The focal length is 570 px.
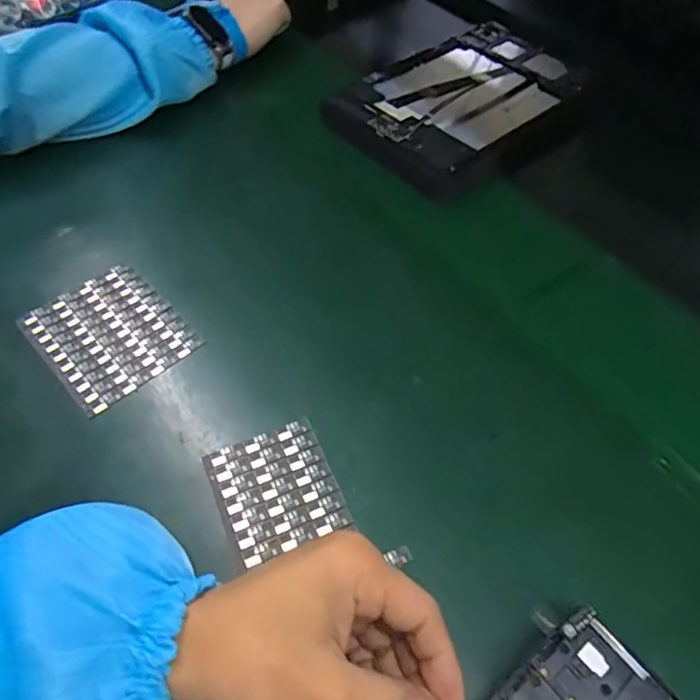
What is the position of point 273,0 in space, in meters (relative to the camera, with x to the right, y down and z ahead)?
(-0.079, -0.359, 0.588)

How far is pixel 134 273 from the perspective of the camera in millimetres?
408

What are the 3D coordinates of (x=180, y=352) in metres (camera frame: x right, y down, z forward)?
(-0.110, 0.002, 0.372)

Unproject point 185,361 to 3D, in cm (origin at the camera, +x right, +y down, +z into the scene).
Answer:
(-10.6, 0.7, 36.9)

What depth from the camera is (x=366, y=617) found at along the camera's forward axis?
0.725ft

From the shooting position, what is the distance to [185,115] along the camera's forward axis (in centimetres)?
53.6

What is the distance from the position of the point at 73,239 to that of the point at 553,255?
37.8 centimetres

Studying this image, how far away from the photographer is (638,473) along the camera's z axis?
0.325 m

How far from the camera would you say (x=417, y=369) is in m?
0.372

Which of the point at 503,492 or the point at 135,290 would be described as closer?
the point at 503,492

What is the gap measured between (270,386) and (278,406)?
1.7cm

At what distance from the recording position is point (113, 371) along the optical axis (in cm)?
36.3

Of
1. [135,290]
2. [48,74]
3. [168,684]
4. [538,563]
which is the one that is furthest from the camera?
[48,74]

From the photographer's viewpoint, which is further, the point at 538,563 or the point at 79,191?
the point at 79,191

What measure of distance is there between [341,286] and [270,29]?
0.355 m

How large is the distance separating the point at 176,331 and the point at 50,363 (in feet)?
0.263

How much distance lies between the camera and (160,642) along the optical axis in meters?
0.203

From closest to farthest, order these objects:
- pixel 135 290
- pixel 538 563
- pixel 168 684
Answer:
pixel 168 684, pixel 538 563, pixel 135 290

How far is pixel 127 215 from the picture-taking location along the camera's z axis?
0.456 metres

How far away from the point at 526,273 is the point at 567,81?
0.249 m

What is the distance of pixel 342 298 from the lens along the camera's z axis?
40.6 centimetres

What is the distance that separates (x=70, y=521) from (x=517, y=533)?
22.6 centimetres
